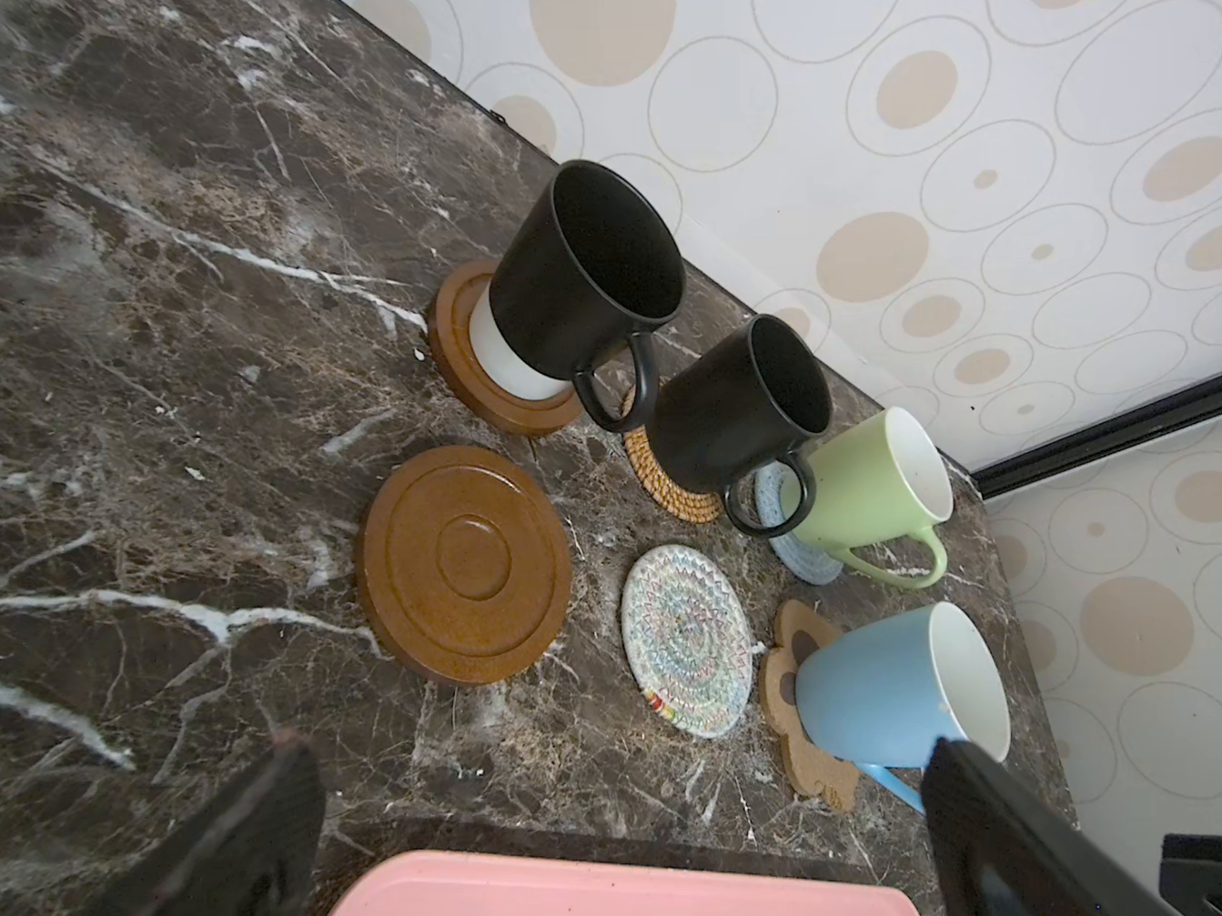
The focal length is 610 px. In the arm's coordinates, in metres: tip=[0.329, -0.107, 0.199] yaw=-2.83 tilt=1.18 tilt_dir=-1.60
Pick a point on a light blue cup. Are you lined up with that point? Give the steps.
Light blue cup: at (902, 686)
Spot straight below the gripper: (278, 835)
Offset right in the image: about 0.285 m
Offset up in the image: about 0.068 m
Image right, in the arm's axes = (cos(yaw), sin(yaw)) = (cos(-2.83), sin(-2.83)) = (-0.952, -0.307)
Image up, in the arm's axes = (-sin(yaw), cos(yaw)) = (0.307, -0.952)
Move = offset right * image right + offset up * image up = 0.285 * (-0.952, -0.307) + 0.068 * (0.307, -0.952) = (-0.250, -0.152) m
Target = tip + move = (0.329, -0.107) + (-0.250, -0.152) = (0.079, -0.259) m
Length of the move = sqrt((-0.250)^2 + (-0.152)^2) = 0.293 m
Lined up (within 0.02 m)? 0.293 >= 0.02, so no
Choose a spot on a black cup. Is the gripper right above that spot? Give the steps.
Black cup: at (744, 405)
Spot straight below the gripper: (278, 835)
Offset right in the image: about 0.177 m
Offset up in the image: about 0.203 m
Image right, in the arm's axes = (cos(yaw), sin(yaw)) = (cos(-2.83), sin(-2.83)) = (-0.952, -0.307)
Image up, in the arm's axes = (-sin(yaw), cos(yaw)) = (0.307, -0.952)
Move = offset right * image right + offset up * image up = 0.177 * (-0.952, -0.307) + 0.203 * (0.307, -0.952) = (-0.106, -0.248) m
Target = tip + move = (0.329, -0.107) + (-0.106, -0.248) = (0.223, -0.355) m
Length of the move = sqrt((-0.106)^2 + (-0.248)^2) = 0.270 m
Lined up (within 0.02 m)? 0.270 >= 0.02, so no
